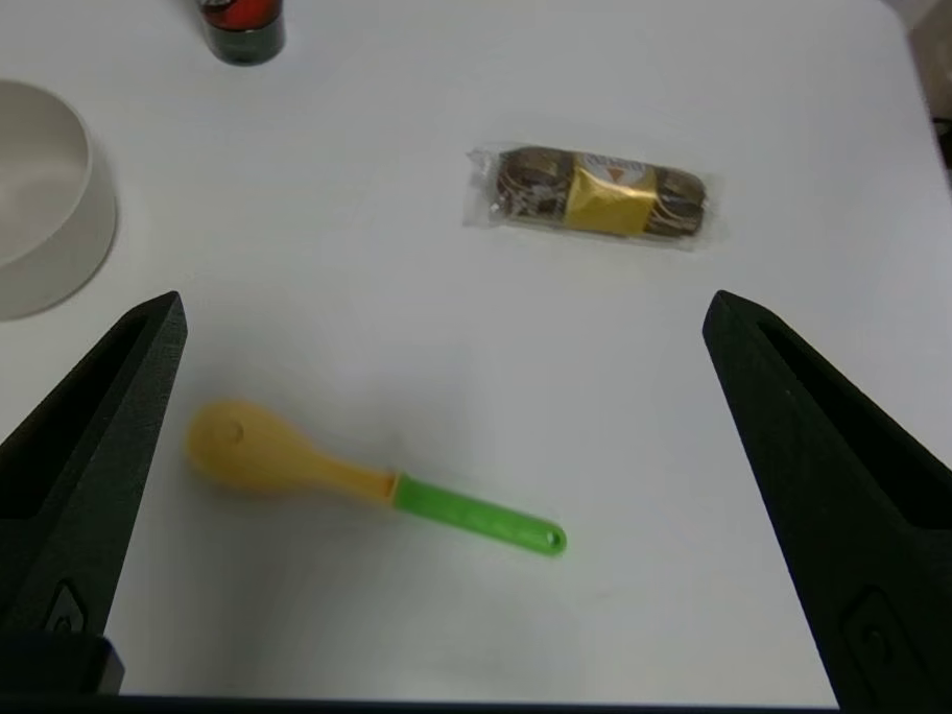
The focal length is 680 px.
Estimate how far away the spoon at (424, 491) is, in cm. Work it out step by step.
Real size ≈ 16.6 cm
Edges: (188, 432), (556, 524)
Size in pixels = sqrt((556 - 188)^2 + (524 - 432)^2) = 379 px
Depth = focal length * real size / size in pixels = 680 * 16.6 / 379 = 29.8 cm
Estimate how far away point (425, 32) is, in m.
0.43
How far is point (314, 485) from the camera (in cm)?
30.3
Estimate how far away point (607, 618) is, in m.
0.28
